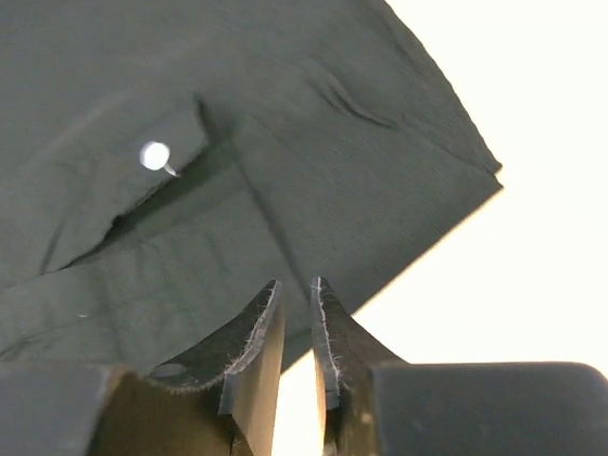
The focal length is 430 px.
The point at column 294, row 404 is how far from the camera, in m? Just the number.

0.19

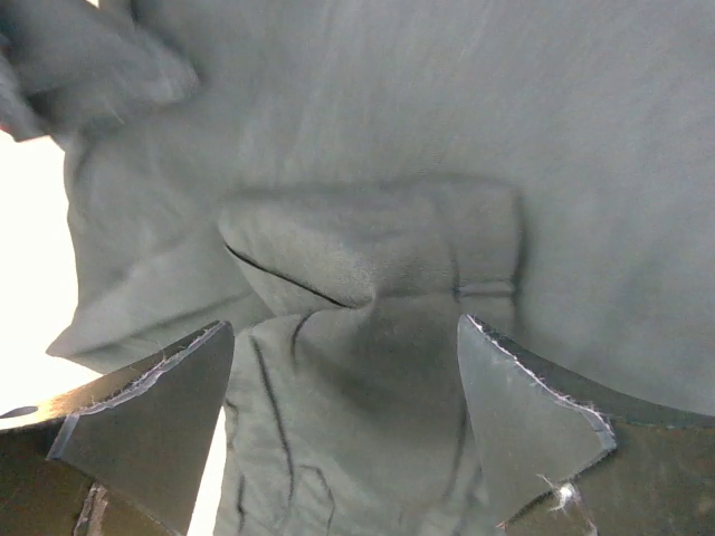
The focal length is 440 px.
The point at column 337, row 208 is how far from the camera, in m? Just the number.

0.22

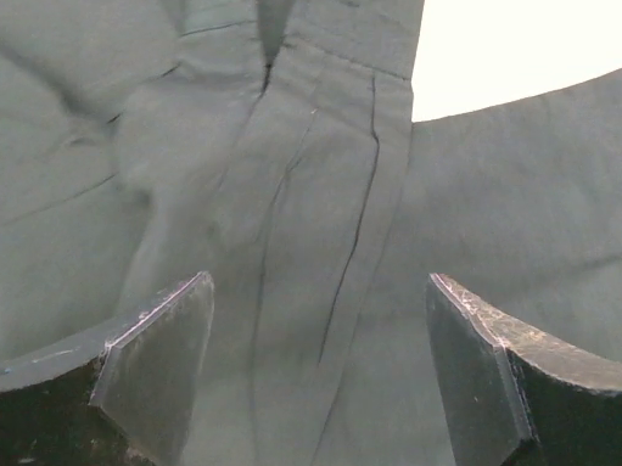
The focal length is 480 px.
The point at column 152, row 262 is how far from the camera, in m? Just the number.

0.23

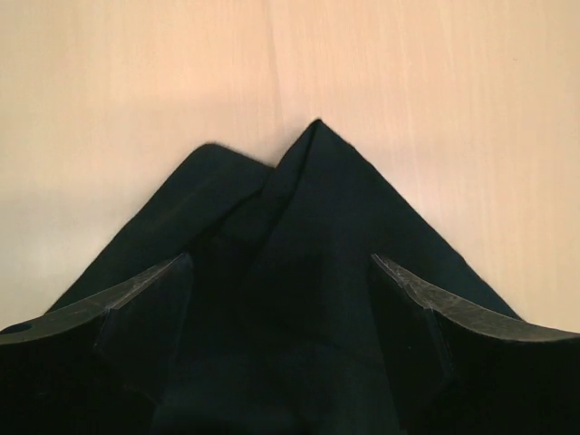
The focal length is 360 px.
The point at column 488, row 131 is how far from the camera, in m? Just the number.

0.21

